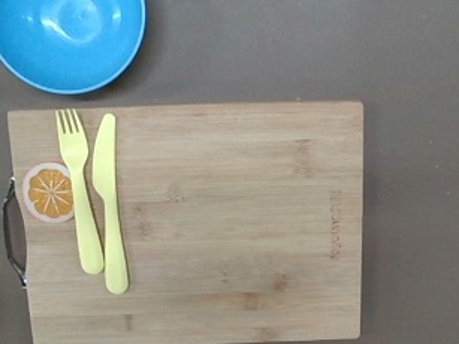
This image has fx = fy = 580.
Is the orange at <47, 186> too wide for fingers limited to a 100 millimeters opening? No.
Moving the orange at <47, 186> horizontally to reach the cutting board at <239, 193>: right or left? right
